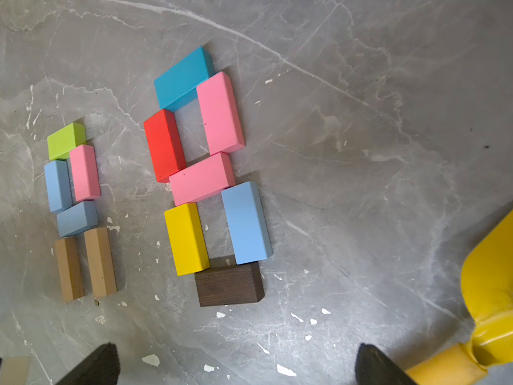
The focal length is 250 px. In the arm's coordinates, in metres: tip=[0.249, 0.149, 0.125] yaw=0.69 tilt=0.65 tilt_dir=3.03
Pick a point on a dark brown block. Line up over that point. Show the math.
Dark brown block: at (229, 284)
Where the gripper would land: (303, 281)
Offset right in the image ≈ -0.059 m
Offset up in the image ≈ -0.007 m
Image right, in the arm's axes = (cos(yaw), sin(yaw)) = (cos(0.69), sin(0.69)) = (0.771, 0.637)
Image up, in the arm's axes = (-sin(yaw), cos(yaw)) = (-0.637, 0.771)
Move = offset right × image right + offset up × image up = -0.059 × (0.771, 0.637) + (-0.007) × (-0.637, 0.771) = (-0.041, -0.043) m
Goal = tip + move = (0.249, 0.149) + (-0.041, -0.043) = (0.208, 0.106) m
Length of the move = √((-0.041)² + (-0.043)²) = 0.059 m
Lined up to begin with (within 0.02 m)? 0.059 ≥ 0.02, so no
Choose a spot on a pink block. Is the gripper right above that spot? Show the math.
Pink block: at (220, 113)
Where the gripper would land: (303, 281)
Offset right in the image ≈ -0.066 m
Offset up in the image ≈ 0.129 m
Image right, in the arm's axes = (cos(yaw), sin(yaw)) = (cos(0.69), sin(0.69)) = (0.771, 0.637)
Image up, in the arm's axes = (-sin(yaw), cos(yaw)) = (-0.637, 0.771)
Move = offset right × image right + offset up × image up = -0.066 × (0.771, 0.637) + 0.129 × (-0.637, 0.771) = (-0.133, 0.057) m
Goal = tip + move = (0.249, 0.149) + (-0.133, 0.057) = (0.116, 0.206) m
Length of the move = √((-0.133)² + 0.057²) = 0.145 m
Lined up (within 0.02 m)? 0.145 ≥ 0.02, so no
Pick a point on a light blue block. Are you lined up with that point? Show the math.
Light blue block: at (246, 224)
Where the gripper would land: (303, 281)
Offset right in the image ≈ -0.042 m
Offset up in the image ≈ 0.041 m
Image right, in the arm's axes = (cos(yaw), sin(yaw)) = (cos(0.69), sin(0.69)) = (0.771, 0.637)
Image up, in the arm's axes = (-sin(yaw), cos(yaw)) = (-0.637, 0.771)
Move = offset right × image right + offset up × image up = -0.042 × (0.771, 0.637) + 0.041 × (-0.637, 0.771) = (-0.058, 0.005) m
Goal = tip + move = (0.249, 0.149) + (-0.058, 0.005) = (0.191, 0.154) m
Length of the move = √((-0.058)² + 0.005²) = 0.058 m
Lined up (within 0.02 m)? 0.058 ≥ 0.02, so no
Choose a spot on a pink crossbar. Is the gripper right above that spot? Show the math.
Pink crossbar: at (202, 178)
Where the gripper would land: (303, 281)
Offset right in the image ≈ -0.085 m
Offset up in the image ≈ 0.078 m
Image right, in the arm's axes = (cos(yaw), sin(yaw)) = (cos(0.69), sin(0.69)) = (0.771, 0.637)
Image up, in the arm's axes = (-sin(yaw), cos(yaw)) = (-0.637, 0.771)
Move = offset right × image right + offset up × image up = -0.085 × (0.771, 0.637) + 0.078 × (-0.637, 0.771) = (-0.115, 0.006) m
Goal = tip + move = (0.249, 0.149) + (-0.115, 0.006) = (0.134, 0.155) m
Length of the move = √((-0.115)² + 0.006²) = 0.115 m
Lined up (within 0.02 m)? 0.115 ≥ 0.02, so no
